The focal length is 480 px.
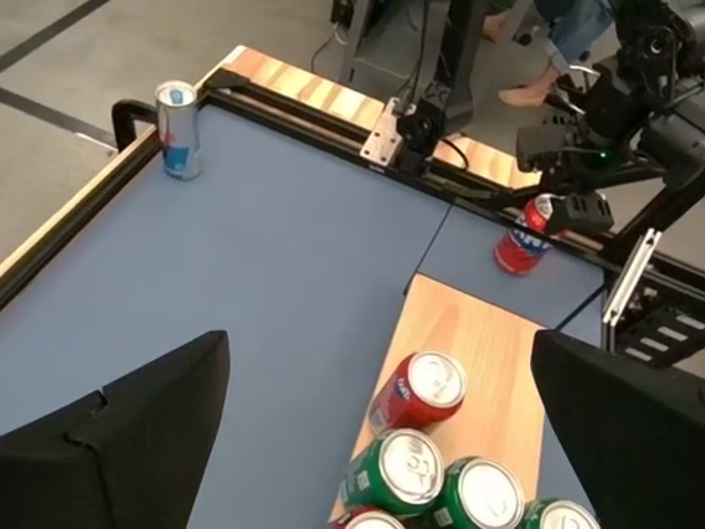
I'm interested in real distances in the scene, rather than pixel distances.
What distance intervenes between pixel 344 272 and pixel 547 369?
1.896 ft

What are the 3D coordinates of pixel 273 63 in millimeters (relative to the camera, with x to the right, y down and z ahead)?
(-161, -408, 965)

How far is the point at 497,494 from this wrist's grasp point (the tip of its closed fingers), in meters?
0.325

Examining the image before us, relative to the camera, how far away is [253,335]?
0.587 meters

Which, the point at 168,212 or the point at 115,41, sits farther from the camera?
the point at 115,41

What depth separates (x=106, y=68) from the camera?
216.2cm

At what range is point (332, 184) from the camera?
2.545 ft

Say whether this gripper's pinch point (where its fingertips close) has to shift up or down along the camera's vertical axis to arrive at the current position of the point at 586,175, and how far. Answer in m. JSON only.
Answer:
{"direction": "up", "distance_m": 0.126}

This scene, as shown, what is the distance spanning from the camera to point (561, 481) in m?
0.564

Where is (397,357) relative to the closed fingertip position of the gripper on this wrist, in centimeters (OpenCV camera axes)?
(4.5, 9.0, 45.3)

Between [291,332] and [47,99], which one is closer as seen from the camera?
[291,332]

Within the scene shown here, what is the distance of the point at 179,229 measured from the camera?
25.80 inches

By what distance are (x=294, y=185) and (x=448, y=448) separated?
0.449 meters

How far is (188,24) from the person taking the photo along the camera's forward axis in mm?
2531

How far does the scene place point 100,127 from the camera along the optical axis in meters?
1.929

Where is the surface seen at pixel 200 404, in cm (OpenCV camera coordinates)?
(-2.9, 2.6, 8.8)

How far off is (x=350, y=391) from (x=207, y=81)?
24.05 inches

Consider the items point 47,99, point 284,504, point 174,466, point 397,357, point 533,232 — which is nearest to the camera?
point 174,466

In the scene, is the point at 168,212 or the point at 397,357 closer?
the point at 397,357

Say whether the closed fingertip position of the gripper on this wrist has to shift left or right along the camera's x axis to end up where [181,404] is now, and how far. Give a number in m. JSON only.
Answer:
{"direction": "left", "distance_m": 0.036}

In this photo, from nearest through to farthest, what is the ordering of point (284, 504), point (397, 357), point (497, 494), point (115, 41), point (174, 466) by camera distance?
point (174, 466)
point (497, 494)
point (284, 504)
point (397, 357)
point (115, 41)

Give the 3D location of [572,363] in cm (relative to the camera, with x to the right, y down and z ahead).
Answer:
(4.2, 1.9, 9.2)

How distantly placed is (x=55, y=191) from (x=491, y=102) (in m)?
2.138

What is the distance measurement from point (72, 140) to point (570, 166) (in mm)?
1891

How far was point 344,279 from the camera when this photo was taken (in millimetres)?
670

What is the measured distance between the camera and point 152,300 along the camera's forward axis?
1.908ft

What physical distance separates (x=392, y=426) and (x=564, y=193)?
1.246ft
